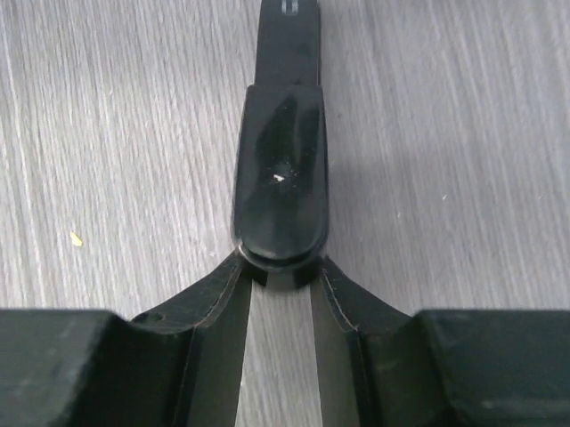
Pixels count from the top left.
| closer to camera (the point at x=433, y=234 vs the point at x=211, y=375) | The point at x=211, y=375 |
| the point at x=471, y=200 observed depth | 18 centimetres |
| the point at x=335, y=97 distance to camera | 19 centimetres |
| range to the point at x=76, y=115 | 19 centimetres |
